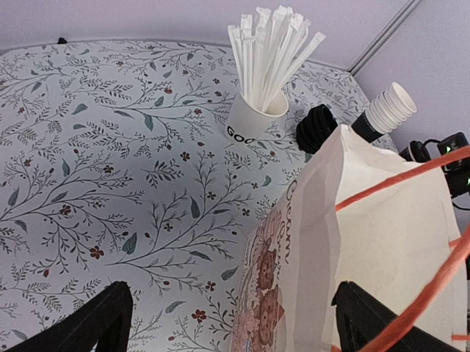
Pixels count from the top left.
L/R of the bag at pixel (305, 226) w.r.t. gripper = right
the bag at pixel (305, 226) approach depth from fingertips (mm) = 71
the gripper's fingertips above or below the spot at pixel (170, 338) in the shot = above
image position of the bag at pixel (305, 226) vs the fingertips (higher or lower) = higher
